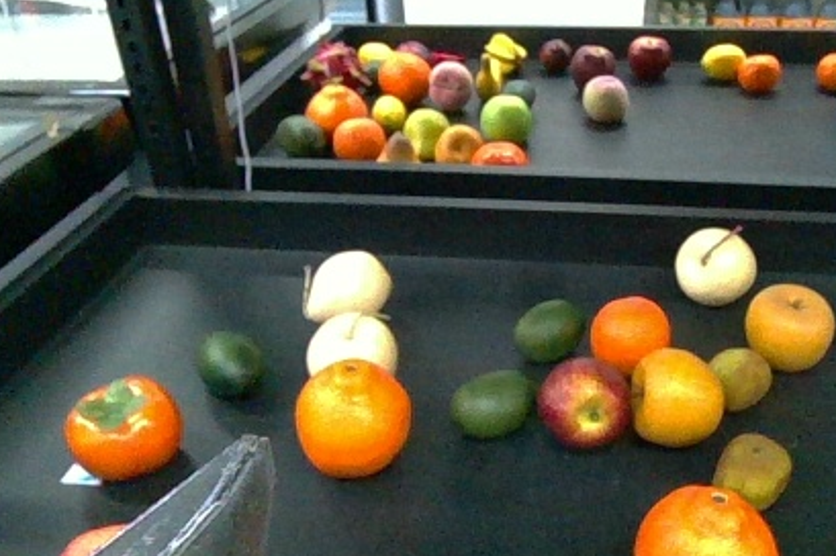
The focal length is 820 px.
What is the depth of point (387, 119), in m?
1.37
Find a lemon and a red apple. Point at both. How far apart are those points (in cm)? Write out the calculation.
Lemon: at (677, 395), depth ≈ 70.7 cm
Red apple: at (583, 401), depth ≈ 70.8 cm
Offset in the image plane ≈ 8.2 cm
Depth offset = 70.8 − 70.7 = 0.1 cm
Straight-line distance = √(offset in the image plane² + depth offset²) = √(8.2² + 0.1²) = 8.2 cm
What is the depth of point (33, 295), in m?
0.85
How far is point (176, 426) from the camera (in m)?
0.71
